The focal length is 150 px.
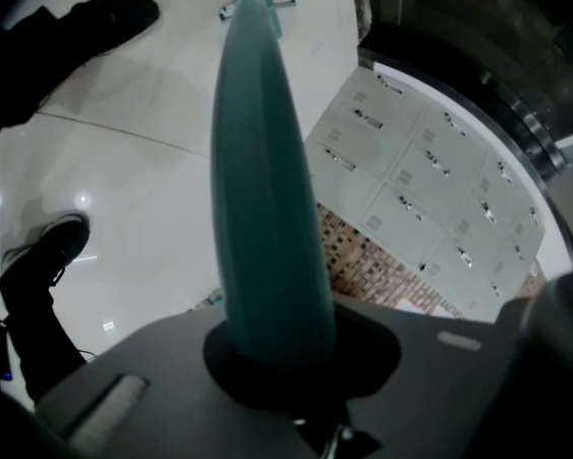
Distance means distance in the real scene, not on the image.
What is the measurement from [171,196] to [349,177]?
0.728m

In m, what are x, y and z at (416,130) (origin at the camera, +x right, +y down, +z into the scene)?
(0.643, -0.487, 0.527)

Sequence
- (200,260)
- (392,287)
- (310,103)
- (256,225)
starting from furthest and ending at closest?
(392,287)
(200,260)
(310,103)
(256,225)

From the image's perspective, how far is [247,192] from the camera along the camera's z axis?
2.50 inches

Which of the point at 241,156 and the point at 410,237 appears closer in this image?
the point at 241,156

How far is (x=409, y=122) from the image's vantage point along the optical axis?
1.752 feet

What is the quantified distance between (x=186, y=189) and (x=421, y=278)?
3.517 ft

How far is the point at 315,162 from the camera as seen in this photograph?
2.439 feet

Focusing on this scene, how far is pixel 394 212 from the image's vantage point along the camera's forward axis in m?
0.634

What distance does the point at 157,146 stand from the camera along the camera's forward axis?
264 mm

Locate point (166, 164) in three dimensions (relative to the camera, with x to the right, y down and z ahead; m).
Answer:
(-0.301, -0.157, 0.311)

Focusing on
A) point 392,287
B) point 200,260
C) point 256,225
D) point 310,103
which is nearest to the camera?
point 256,225

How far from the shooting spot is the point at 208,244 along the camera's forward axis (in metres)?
0.673

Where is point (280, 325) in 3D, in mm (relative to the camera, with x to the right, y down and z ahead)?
(-3, 41, 60)

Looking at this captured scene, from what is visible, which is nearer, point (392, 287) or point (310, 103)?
point (310, 103)

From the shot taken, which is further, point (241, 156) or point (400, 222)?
point (400, 222)

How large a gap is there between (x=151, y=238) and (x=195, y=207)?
6.90 inches

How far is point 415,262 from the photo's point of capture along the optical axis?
618mm

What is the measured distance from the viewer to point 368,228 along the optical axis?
27.19 inches

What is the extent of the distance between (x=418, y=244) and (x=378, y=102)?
757mm

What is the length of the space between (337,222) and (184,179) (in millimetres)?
1019

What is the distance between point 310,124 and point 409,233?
2.416 feet

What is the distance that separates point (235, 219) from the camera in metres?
0.063
